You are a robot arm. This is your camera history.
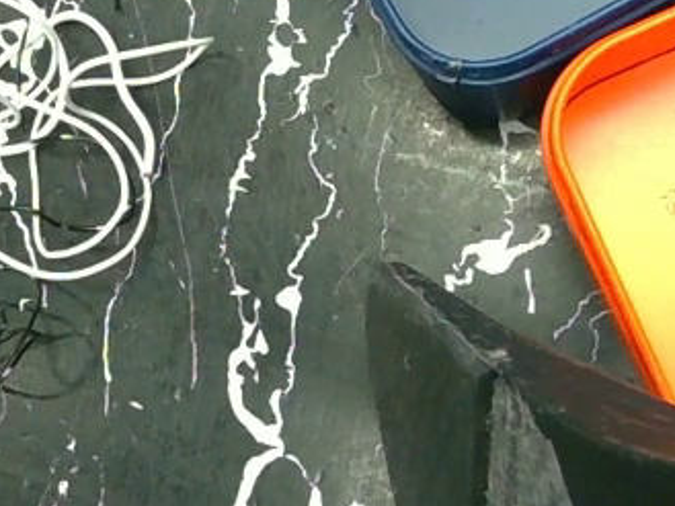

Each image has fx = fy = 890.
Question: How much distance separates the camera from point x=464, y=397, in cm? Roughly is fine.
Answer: Looks like 10 cm.

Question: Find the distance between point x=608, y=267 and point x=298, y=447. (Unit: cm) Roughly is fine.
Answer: About 11 cm apart.

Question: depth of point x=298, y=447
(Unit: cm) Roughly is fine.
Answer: I'd say 25 cm.

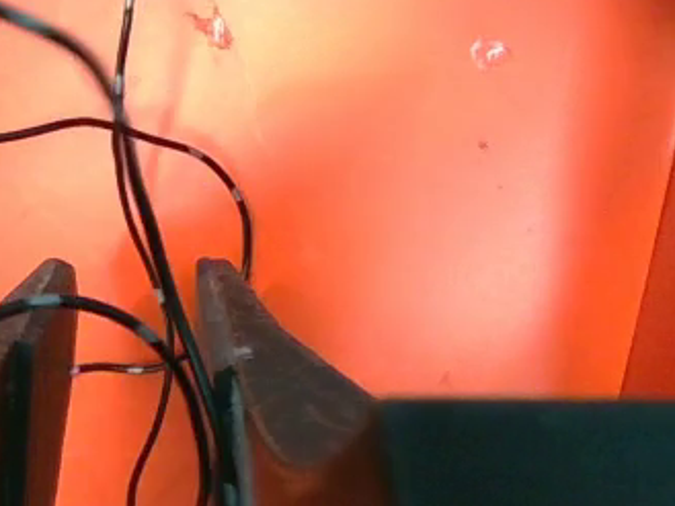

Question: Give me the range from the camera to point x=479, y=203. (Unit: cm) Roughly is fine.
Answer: Roughly 17 cm.

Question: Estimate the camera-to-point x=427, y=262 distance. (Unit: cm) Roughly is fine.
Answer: The camera is 17 cm from point x=427, y=262.

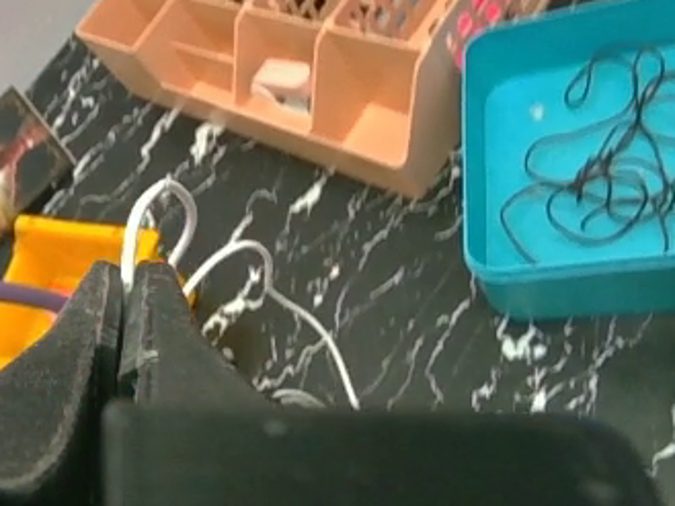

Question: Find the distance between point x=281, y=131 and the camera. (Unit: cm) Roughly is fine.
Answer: Depth: 66 cm.

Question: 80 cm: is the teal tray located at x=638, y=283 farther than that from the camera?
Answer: no

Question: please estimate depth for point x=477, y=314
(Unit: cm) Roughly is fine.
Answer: Roughly 57 cm from the viewpoint.

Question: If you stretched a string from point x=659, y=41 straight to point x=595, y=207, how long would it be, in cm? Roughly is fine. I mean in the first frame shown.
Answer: About 5 cm apart.

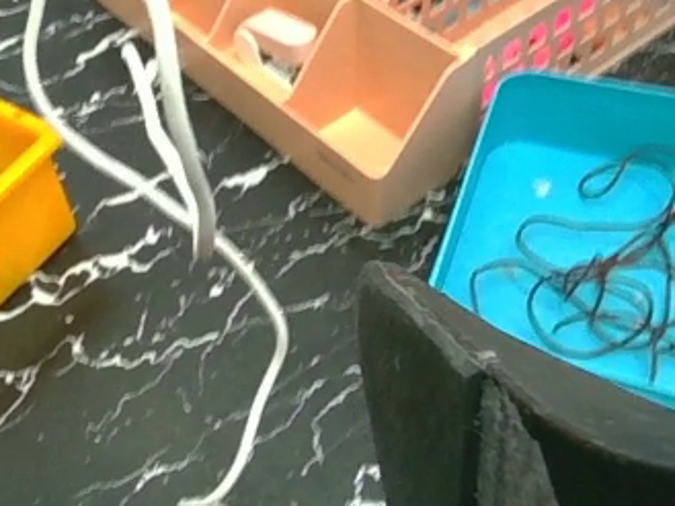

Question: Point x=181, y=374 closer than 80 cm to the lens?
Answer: yes

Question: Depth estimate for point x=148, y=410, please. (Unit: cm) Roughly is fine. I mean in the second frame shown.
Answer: Approximately 18 cm.

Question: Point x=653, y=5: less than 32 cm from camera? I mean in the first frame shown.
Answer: yes

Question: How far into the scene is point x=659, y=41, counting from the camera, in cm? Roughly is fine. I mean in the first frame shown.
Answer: It's 21 cm away.

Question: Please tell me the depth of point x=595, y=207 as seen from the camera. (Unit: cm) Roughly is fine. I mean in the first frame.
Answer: About 24 cm from the camera.

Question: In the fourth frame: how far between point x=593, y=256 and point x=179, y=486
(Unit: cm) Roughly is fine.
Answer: Around 24 cm.

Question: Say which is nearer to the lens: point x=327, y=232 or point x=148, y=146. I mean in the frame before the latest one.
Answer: Point x=327, y=232, I think.

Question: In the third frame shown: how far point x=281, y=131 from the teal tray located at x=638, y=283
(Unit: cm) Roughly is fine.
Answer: 27 cm

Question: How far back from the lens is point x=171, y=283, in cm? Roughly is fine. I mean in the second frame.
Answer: The depth is 17 cm.

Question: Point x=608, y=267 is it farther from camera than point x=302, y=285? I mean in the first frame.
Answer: no

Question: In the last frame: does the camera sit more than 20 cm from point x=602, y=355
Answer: yes

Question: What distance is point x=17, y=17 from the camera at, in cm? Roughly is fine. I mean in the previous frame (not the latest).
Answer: 87 cm.

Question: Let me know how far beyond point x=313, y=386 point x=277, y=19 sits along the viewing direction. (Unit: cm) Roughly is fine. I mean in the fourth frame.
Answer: 8 cm farther.

